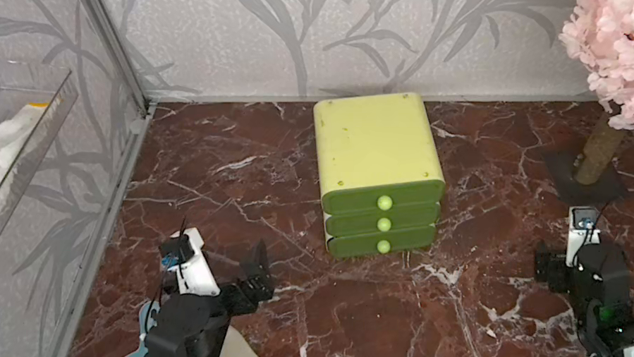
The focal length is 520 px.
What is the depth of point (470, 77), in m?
1.23
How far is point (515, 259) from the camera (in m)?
0.97
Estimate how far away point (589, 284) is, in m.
0.69
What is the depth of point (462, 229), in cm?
101.7
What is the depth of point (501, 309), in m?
0.91
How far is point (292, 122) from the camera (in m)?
1.19
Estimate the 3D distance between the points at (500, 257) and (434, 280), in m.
0.14
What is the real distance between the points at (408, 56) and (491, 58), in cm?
19.2
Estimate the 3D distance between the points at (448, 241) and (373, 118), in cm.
28.9
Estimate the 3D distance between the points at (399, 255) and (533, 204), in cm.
30.0
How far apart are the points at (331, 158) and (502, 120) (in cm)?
52.2
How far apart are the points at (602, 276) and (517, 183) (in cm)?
43.0
